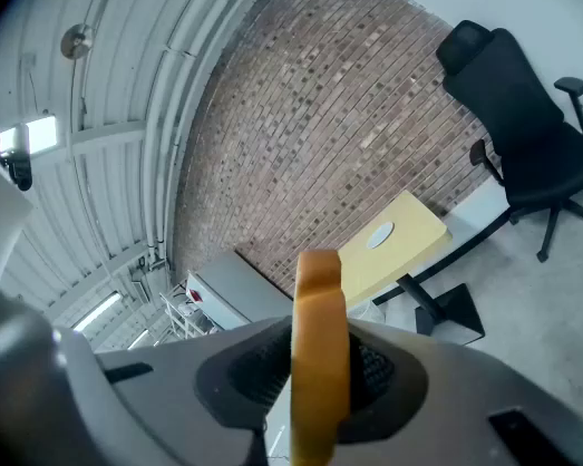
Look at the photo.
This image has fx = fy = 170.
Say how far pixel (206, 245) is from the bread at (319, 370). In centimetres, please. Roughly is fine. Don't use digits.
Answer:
Two hundred sixty-seven centimetres.
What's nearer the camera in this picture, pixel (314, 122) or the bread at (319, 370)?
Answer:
The bread at (319, 370).
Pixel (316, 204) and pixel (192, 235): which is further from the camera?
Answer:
Pixel (192, 235).
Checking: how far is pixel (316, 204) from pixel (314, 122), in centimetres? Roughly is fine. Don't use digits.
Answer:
Sixty-three centimetres.
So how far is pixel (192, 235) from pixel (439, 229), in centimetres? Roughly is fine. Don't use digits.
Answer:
Two hundred ninety-one centimetres.
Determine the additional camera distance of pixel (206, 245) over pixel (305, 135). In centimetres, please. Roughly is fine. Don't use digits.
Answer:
One hundred twenty-six centimetres.
